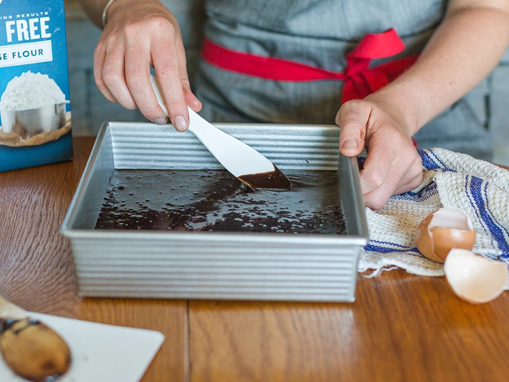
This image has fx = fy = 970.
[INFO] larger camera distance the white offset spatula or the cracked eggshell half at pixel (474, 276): The white offset spatula.
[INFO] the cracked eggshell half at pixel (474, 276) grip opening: 48 millimetres.
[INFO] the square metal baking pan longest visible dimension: 217 millimetres.
